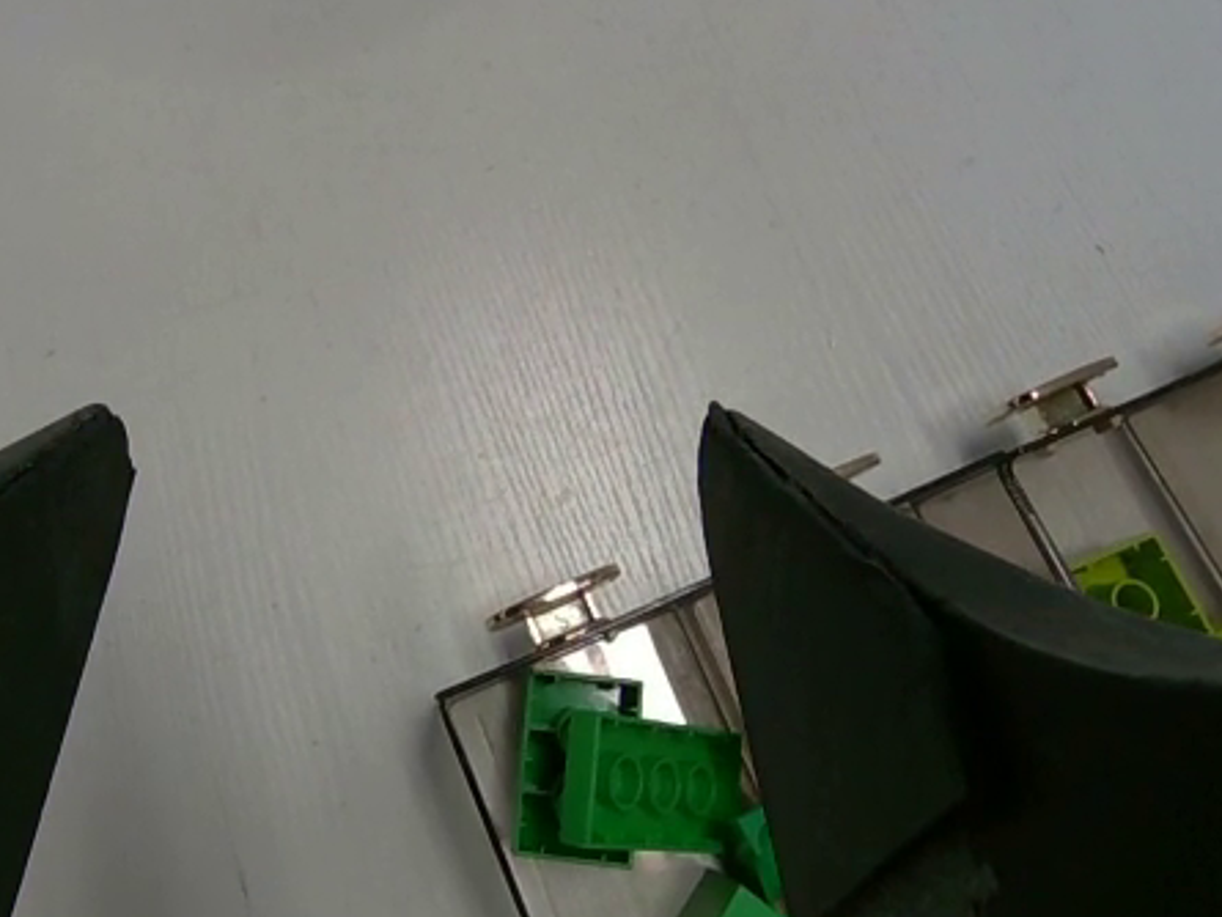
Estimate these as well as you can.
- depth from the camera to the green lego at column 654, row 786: 11.0 inches
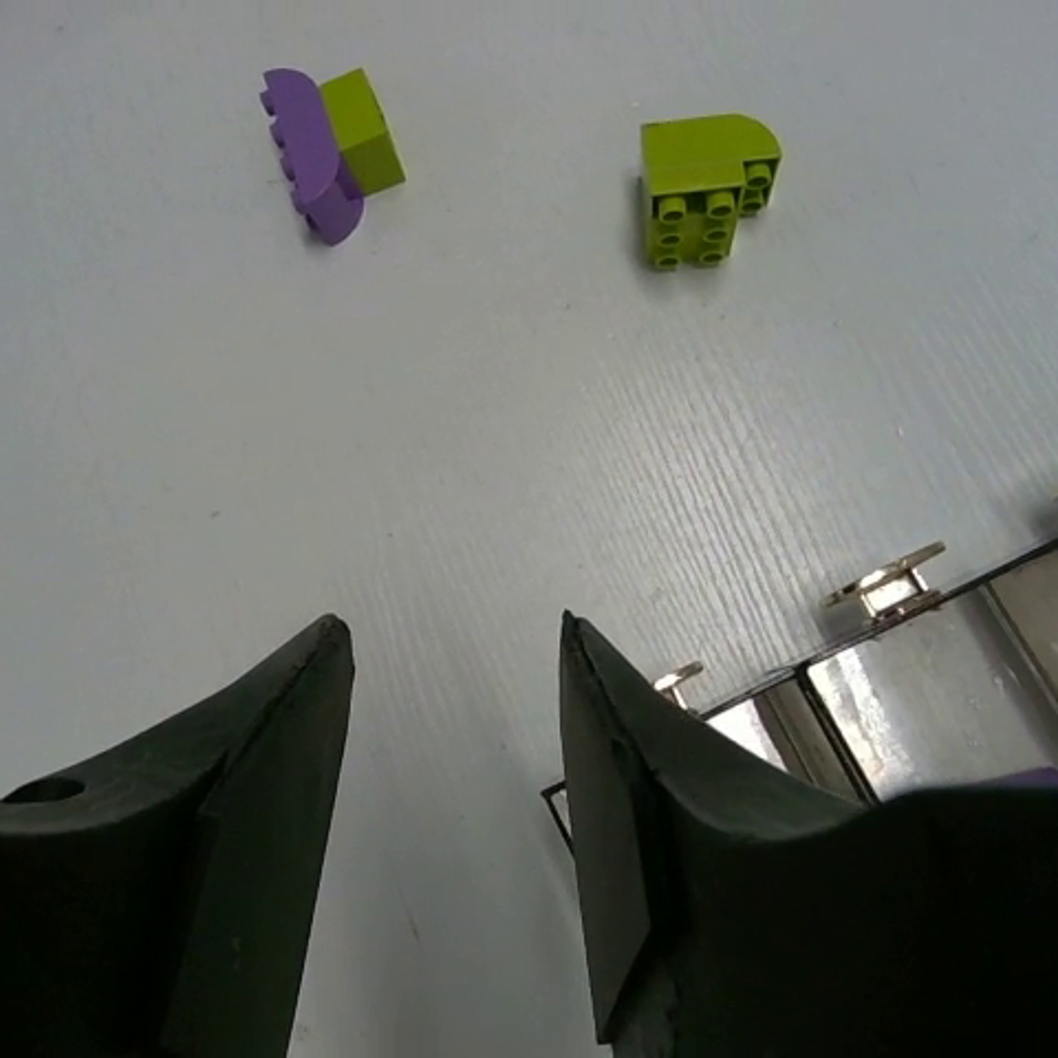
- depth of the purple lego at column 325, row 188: 12.8 inches
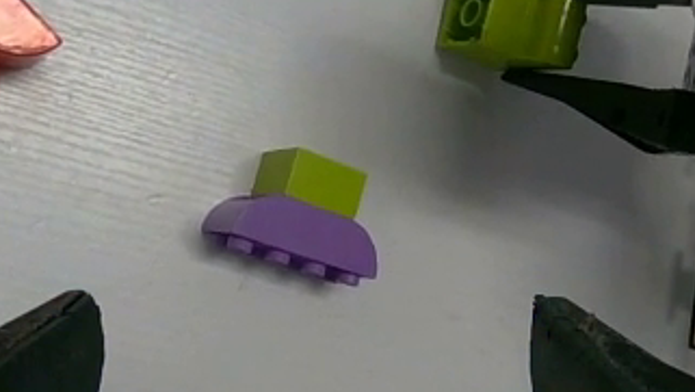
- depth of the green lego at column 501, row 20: 14.3 inches
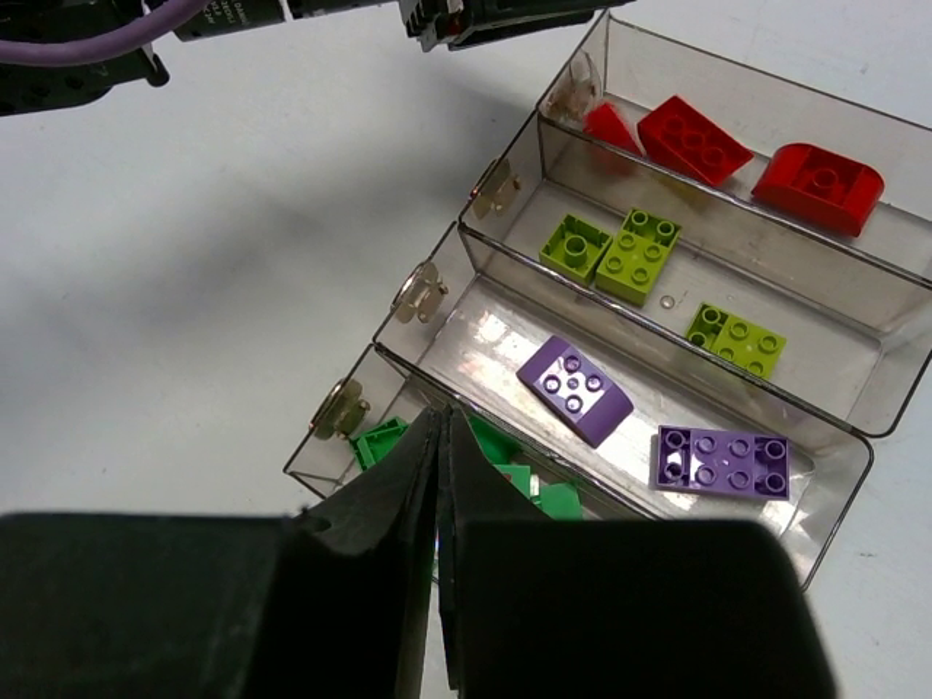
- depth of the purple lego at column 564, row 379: 12.5 inches
